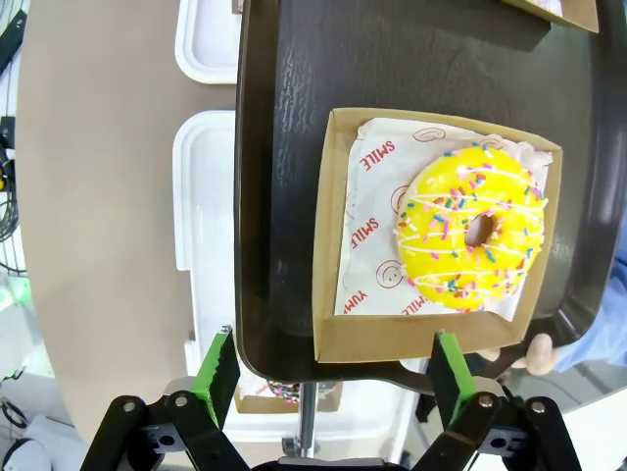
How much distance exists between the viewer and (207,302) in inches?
16.84

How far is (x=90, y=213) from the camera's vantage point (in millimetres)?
386

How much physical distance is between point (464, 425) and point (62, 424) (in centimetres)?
229.1

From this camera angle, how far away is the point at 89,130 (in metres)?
0.357

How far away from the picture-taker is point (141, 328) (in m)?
0.438

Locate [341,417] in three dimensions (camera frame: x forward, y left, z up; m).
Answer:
(0.494, -0.042, -0.262)

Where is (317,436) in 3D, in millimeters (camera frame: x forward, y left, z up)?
(487, -6, -292)

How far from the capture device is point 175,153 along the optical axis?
0.354 m

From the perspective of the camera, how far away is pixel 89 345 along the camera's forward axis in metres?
0.438

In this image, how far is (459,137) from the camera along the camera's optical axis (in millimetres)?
177

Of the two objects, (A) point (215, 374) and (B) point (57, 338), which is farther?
(B) point (57, 338)

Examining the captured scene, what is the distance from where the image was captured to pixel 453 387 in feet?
0.330

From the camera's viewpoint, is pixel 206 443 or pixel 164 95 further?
pixel 164 95

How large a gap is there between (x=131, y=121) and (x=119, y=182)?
0.245 feet

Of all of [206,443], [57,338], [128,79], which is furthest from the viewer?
[57,338]

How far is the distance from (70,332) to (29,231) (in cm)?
15.9

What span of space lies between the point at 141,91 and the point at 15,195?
0.373 meters
